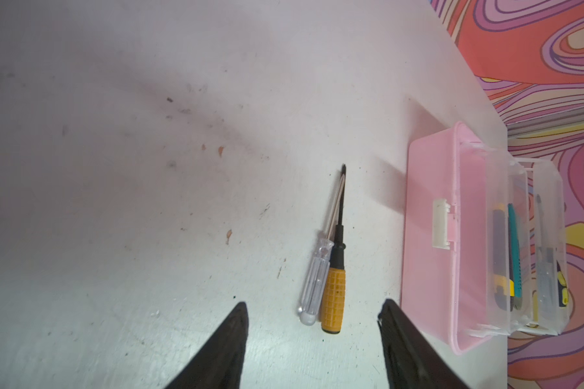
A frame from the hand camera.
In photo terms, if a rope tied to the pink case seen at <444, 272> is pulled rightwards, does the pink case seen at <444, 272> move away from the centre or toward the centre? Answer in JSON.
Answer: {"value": "away from the centre"}
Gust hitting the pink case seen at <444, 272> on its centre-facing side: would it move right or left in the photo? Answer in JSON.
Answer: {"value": "right"}
